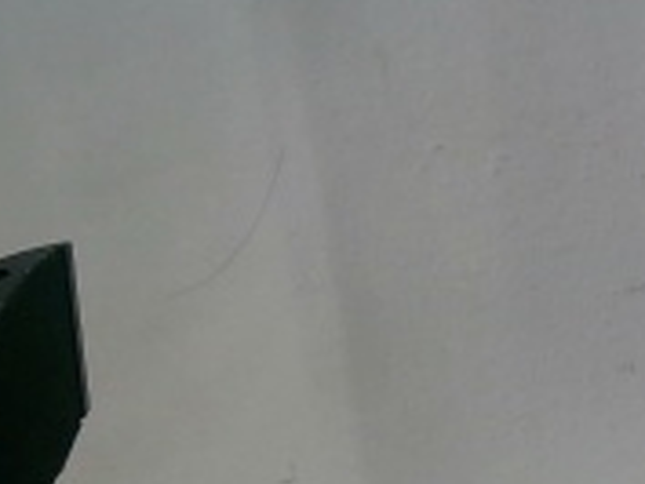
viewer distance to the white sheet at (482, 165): 24.0cm
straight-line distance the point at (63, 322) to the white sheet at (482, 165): 16.0cm
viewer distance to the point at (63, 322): 10.8cm
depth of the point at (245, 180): 23.7cm
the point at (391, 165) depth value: 23.8cm
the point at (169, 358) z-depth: 25.1cm
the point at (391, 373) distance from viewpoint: 25.7cm
